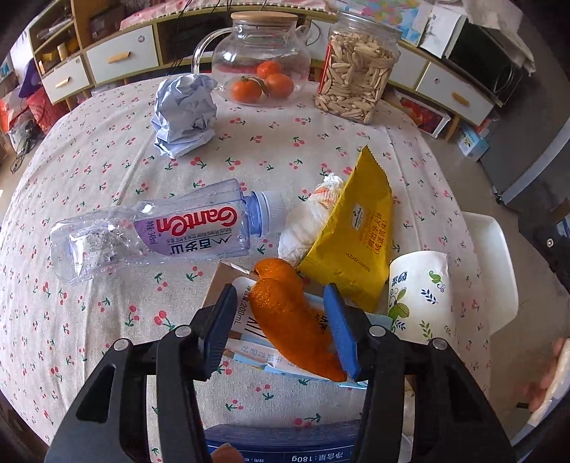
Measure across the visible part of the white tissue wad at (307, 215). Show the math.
Physical size ≈ 2.9 cm
Opposite edges: (292, 206), (324, 226)
Size in the image = √((324 - 292)² + (226 - 206)²) = 38 px
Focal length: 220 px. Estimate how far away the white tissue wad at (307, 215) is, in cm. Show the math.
Depth = focal length · physical size / size in the image = 220 · 2.9 / 38 = 16.8 cm
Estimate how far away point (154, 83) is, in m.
0.27
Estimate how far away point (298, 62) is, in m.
0.22
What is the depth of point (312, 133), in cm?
23.9
